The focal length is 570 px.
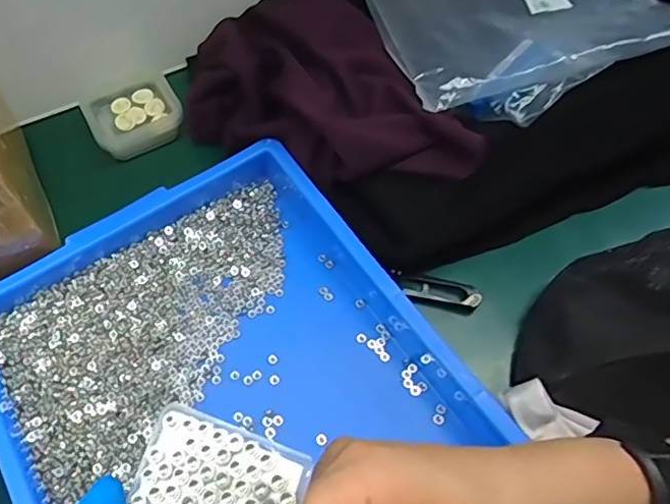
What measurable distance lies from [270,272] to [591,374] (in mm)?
230

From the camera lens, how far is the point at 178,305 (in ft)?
1.439

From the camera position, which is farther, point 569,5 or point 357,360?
point 569,5

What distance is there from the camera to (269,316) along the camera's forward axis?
44.1 centimetres

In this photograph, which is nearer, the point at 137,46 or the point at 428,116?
the point at 428,116

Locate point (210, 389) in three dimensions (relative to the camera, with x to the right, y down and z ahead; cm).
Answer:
(-9.2, 10.0, 41.4)

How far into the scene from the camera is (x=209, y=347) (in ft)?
1.397

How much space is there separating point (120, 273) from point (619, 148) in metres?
0.449

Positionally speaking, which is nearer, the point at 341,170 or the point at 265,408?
the point at 265,408

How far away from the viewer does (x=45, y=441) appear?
376mm

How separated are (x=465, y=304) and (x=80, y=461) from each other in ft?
0.989

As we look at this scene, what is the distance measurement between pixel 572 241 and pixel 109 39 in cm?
44.2

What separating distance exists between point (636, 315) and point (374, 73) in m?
0.250

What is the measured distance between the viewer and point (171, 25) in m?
0.539

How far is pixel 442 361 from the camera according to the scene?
0.396 m

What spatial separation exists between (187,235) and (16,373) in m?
0.165

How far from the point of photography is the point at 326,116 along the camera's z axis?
0.428m

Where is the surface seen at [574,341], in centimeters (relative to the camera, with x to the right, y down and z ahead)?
(16.1, 6.0, 43.0)

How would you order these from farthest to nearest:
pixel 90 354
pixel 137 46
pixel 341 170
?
1. pixel 137 46
2. pixel 341 170
3. pixel 90 354

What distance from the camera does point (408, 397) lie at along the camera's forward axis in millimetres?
423

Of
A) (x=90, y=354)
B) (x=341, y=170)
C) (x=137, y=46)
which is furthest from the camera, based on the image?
(x=137, y=46)

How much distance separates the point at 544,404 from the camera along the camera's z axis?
409mm

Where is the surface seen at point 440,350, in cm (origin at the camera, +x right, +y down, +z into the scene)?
(6.6, 6.4, 39.5)
